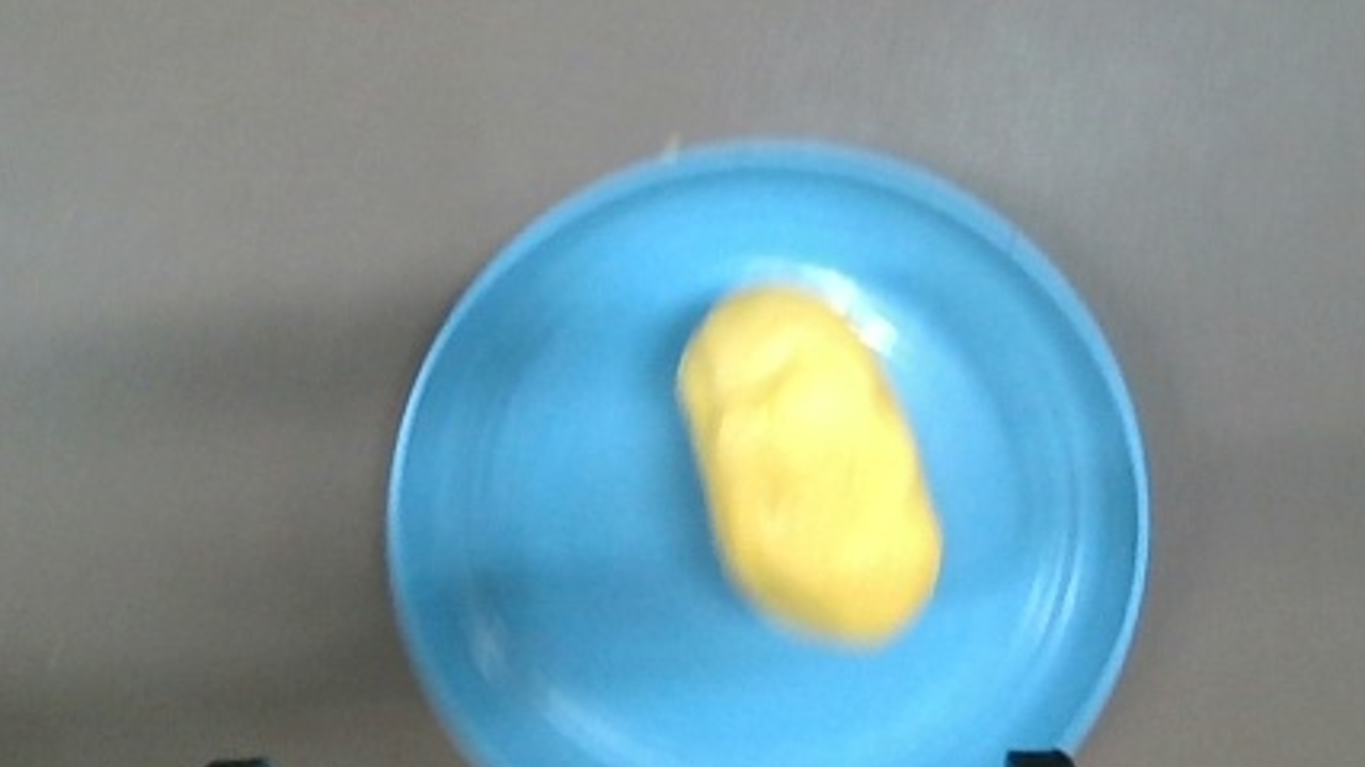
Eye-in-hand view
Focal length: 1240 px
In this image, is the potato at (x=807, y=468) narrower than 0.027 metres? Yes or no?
No

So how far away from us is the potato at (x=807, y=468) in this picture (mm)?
298 millimetres

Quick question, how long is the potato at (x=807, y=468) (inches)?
3.5 inches

